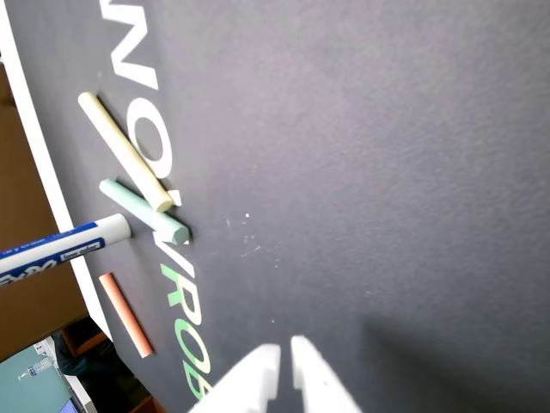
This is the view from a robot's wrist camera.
Tell me the distance between the camera and point (216, 292).
Answer: Roughly 15.3 cm from the viewpoint.
Tell me the distance between the camera and point (474, 400).
Answer: Roughly 7.9 cm from the viewpoint.
Tell me the distance between the camera and the blue marker at (60, 250).
Answer: Roughly 17.5 cm from the viewpoint.
Tell me the distance between the camera and point (78, 295).
Answer: Roughly 51.0 cm from the viewpoint.
Tell me the distance between the camera and point (242, 215).
Answer: Roughly 11.8 cm from the viewpoint.
Tell me the distance between the camera and point (351, 336).
Answer: Roughly 10.1 cm from the viewpoint.
